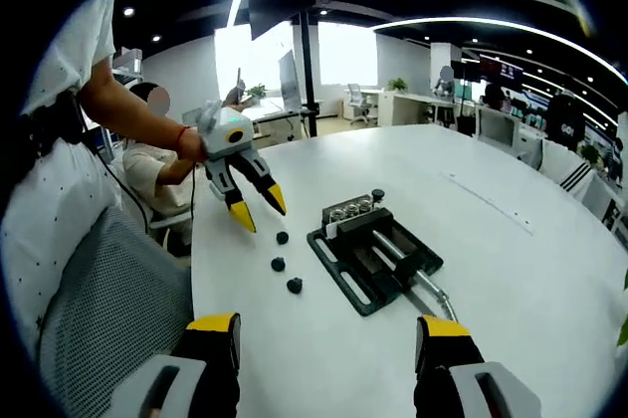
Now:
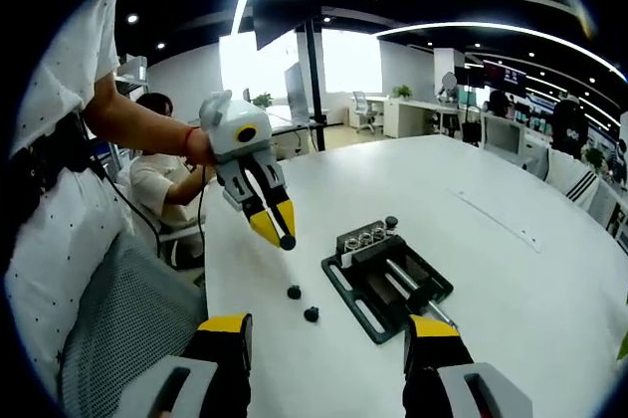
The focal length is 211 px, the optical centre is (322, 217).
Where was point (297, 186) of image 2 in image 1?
[287, 168]
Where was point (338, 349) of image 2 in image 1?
[322, 322]
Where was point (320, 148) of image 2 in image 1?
[312, 134]
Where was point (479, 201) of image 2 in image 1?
[470, 184]
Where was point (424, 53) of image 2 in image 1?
[421, 47]
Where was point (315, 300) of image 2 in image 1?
[300, 271]
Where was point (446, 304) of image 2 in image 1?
[436, 276]
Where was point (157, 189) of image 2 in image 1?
[149, 170]
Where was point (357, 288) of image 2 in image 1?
[343, 260]
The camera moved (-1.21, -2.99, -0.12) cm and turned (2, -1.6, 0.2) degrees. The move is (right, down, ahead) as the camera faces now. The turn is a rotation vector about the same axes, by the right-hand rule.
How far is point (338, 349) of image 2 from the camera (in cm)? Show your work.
Same point in image 1: (322, 322)
Lens distortion: too large to triangulate
Depth ≈ 20.5 cm
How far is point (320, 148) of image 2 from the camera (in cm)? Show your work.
Same point in image 1: (312, 134)
Lens distortion: small
With the camera's turn undone = (312, 134) rotated by (-2, 1.6, -0.2) degrees = (318, 142)
Shift in y = 142 - 148 = -6 px, too small to triangulate
Depth ≈ 97.1 cm
